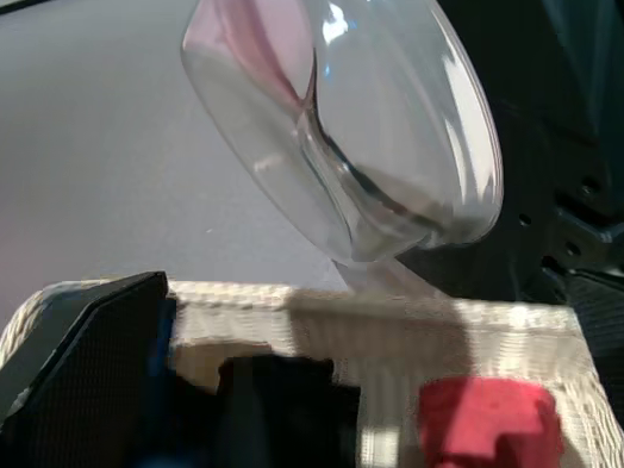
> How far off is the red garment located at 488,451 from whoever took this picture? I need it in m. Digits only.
0.287
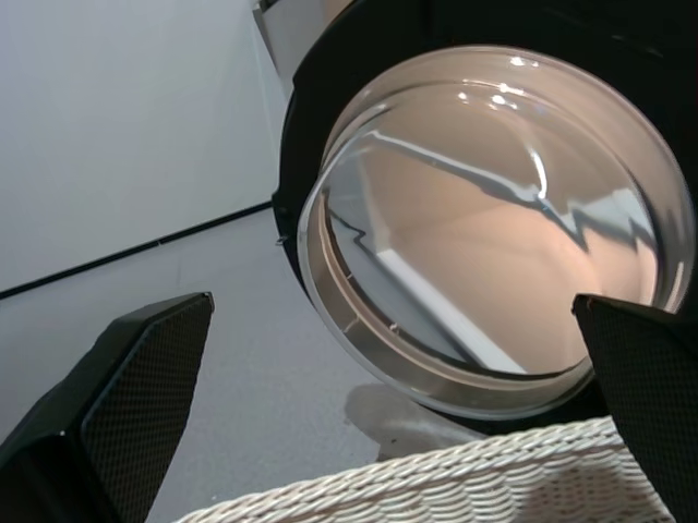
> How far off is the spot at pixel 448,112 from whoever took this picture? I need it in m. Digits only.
0.256
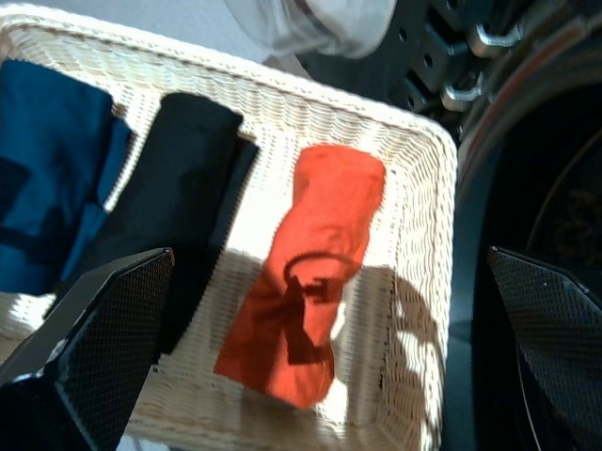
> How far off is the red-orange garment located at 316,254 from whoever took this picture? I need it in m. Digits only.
0.335
